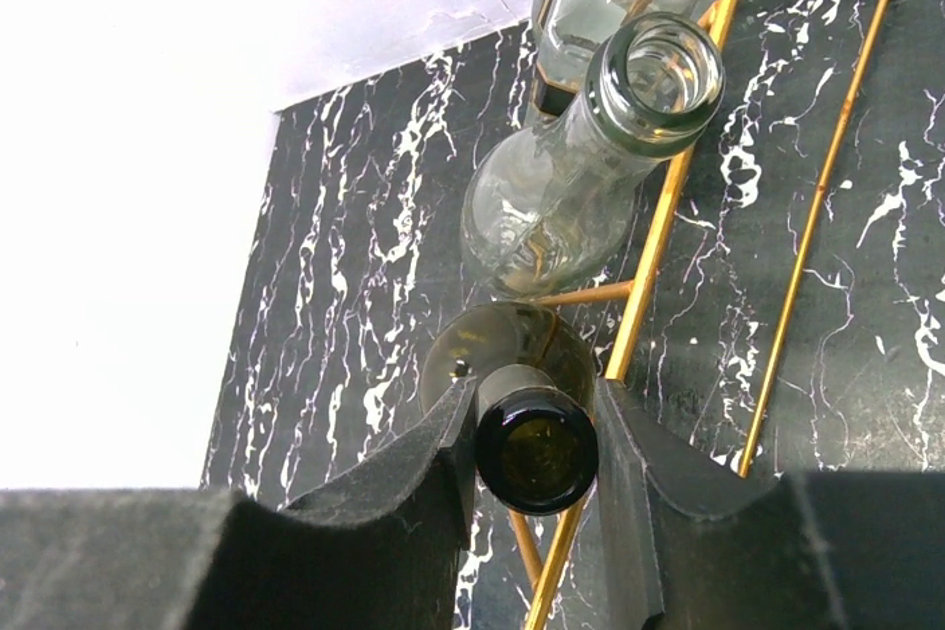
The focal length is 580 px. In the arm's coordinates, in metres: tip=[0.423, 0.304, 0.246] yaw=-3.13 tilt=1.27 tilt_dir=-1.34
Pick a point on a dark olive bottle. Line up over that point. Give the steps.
Dark olive bottle: pixel (510, 344)
Where the gripper would land: (518, 385)
Gap right in the picture: about -0.038 m
Gap up in the picture: about 0.028 m
Picture right, in the arm's axes = (cos(yaw), sin(yaw)) = (cos(-3.13), sin(-3.13)) = (-1.000, -0.012)
Picture up, in the arm's axes = (-sin(yaw), cos(yaw)) = (0.012, -1.000)
Move = gap right * picture right + gap up * picture up = -0.038 * (-1.000, -0.012) + 0.028 * (0.012, -1.000) = (0.038, -0.028) m
Target = tip + move = (0.423, 0.304) + (0.038, -0.028) = (0.461, 0.276) m
Length of the move = sqrt(0.038^2 + (-0.028)^2) = 0.047 m
Already lined up (within 0.02 m)? 0.047 >= 0.02, so no
